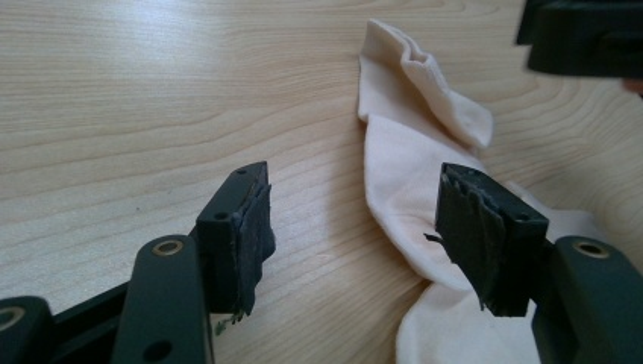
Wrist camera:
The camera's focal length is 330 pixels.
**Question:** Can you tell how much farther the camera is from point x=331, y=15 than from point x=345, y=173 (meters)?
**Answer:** 0.062

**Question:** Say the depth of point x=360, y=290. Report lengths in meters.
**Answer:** 0.125

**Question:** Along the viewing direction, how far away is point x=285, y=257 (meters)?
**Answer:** 0.120

